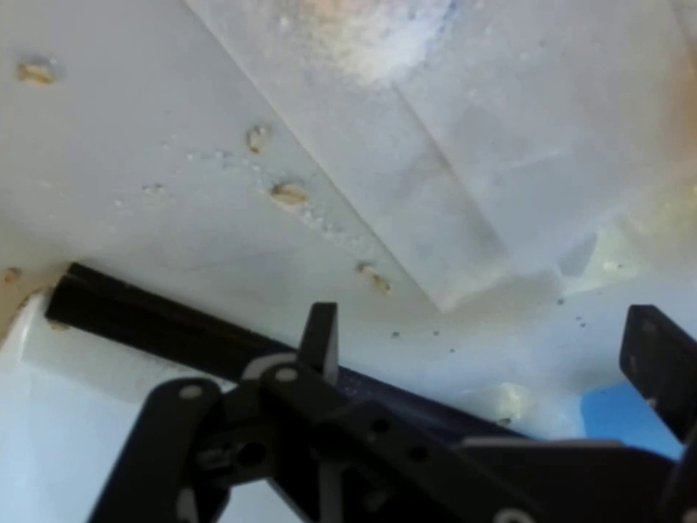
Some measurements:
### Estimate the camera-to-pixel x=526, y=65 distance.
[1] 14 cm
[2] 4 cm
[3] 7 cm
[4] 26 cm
1

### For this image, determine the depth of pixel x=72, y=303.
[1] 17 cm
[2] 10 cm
1

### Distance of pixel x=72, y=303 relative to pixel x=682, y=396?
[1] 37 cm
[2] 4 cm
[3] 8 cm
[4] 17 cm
4

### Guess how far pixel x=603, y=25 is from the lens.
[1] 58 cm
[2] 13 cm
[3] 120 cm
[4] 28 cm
2

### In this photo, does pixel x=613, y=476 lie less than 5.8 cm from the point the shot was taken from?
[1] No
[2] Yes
1

